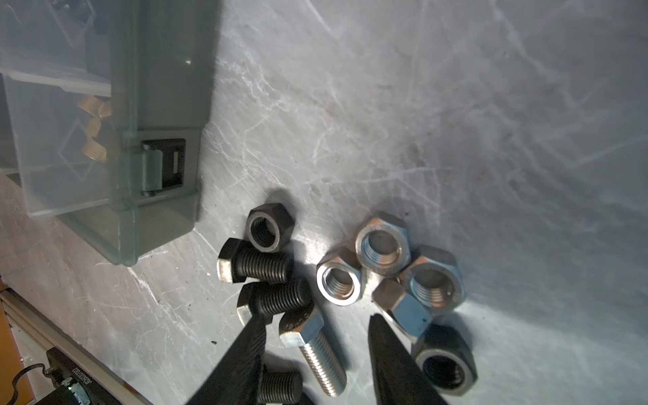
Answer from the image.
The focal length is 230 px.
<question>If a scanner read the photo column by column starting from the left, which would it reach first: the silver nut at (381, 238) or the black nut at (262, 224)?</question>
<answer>the black nut</answer>
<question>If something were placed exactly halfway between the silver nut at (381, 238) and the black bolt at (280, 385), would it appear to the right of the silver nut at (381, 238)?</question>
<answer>no</answer>
